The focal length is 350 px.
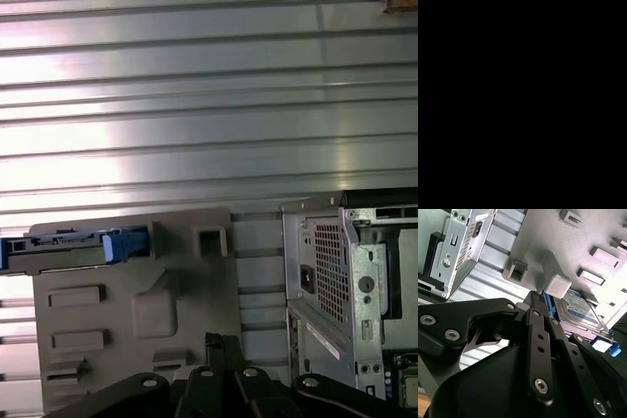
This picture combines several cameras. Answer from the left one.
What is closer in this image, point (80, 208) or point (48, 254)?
point (48, 254)

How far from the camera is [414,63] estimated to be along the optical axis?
388 millimetres

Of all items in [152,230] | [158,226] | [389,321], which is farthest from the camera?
[158,226]

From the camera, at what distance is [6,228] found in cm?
37.2

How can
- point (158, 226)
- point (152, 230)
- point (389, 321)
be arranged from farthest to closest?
1. point (158, 226)
2. point (152, 230)
3. point (389, 321)

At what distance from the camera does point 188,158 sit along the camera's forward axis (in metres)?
0.379

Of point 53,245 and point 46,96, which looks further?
point 46,96

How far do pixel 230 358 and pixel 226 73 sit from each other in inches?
12.90

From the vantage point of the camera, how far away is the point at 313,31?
0.386m

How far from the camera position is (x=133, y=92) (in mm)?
380

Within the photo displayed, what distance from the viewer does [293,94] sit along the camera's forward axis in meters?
0.384

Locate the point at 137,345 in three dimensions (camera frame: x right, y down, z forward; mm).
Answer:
(-76, 145, 363)

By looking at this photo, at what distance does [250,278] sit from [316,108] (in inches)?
7.95

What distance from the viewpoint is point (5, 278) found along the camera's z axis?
37.0 centimetres

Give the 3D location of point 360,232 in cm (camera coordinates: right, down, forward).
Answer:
(9.0, 1.4, 20.7)

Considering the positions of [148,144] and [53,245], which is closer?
[53,245]

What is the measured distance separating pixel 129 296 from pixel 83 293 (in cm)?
4.7

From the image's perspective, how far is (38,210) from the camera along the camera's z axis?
37.4cm

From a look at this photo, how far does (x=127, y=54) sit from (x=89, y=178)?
5.70 inches

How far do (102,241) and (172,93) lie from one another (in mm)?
220

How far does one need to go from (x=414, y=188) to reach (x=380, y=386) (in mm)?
121

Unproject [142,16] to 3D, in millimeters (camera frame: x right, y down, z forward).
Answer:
(-75, -216, 383)

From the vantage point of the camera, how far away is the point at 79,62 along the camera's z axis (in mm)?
381
